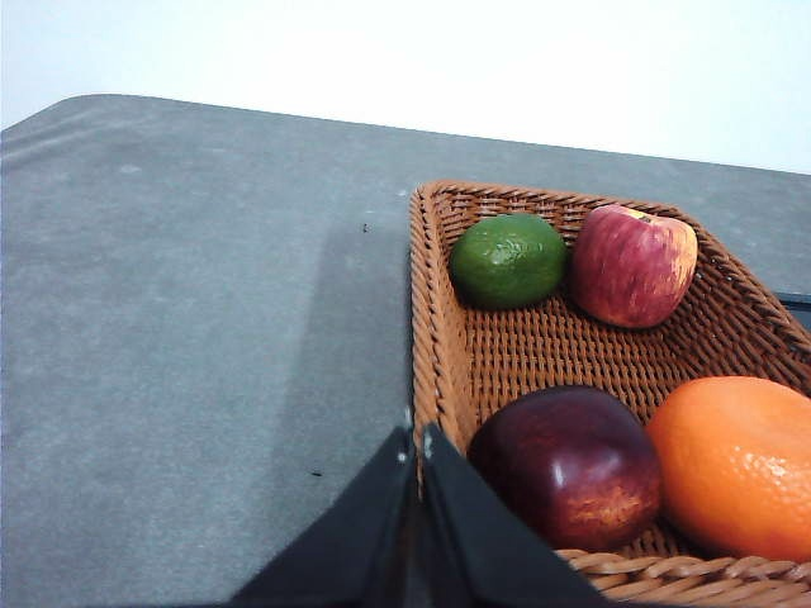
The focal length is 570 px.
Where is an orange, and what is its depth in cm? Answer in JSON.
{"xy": [735, 468], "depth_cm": 20.3}
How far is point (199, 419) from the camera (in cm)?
27.5
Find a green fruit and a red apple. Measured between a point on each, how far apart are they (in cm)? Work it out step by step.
Green fruit: pixel (507, 260), depth ≈ 33.3 cm
Red apple: pixel (632, 265), depth ≈ 32.5 cm
Difference across the image ≈ 6.9 cm
Depth difference = 33.3 − 32.5 = 0.8 cm
Total distance = √(difference across the image² + depth difference²) = √(6.9² + 0.8²) = 6.9 cm
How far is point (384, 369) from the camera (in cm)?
32.1
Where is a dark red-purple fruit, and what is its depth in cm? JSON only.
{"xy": [567, 462], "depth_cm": 19.0}
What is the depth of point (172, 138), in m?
0.585
